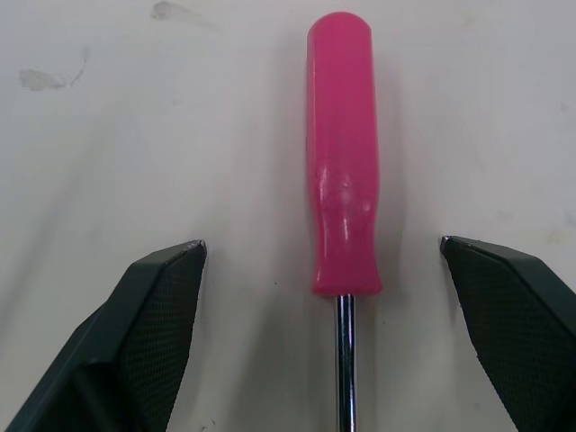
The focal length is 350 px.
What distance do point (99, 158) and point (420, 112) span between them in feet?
0.33

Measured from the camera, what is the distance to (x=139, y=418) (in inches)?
2.38

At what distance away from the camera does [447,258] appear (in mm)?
96

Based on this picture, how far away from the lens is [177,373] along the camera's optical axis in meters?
0.08

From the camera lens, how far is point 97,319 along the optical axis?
0.198 ft

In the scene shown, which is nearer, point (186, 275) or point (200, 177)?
point (186, 275)

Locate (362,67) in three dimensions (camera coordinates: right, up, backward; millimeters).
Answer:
(21, 42, -99)

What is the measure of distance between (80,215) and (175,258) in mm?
46

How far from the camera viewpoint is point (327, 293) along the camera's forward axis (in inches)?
3.47

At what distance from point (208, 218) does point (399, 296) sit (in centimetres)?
5.8

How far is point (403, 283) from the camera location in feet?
0.31

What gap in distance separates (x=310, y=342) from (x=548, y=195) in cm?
8.0

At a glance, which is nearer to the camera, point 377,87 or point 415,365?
point 415,365

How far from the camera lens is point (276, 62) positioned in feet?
0.39

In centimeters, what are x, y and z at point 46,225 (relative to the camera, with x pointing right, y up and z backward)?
(-7.2, -0.3, -10.4)

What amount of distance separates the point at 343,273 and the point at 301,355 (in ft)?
0.08

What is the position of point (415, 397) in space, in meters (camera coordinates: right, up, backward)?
(0.031, -0.045, -0.086)

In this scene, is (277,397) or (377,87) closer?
(277,397)

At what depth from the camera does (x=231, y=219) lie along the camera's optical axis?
0.10m

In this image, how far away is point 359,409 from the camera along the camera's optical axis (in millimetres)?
86
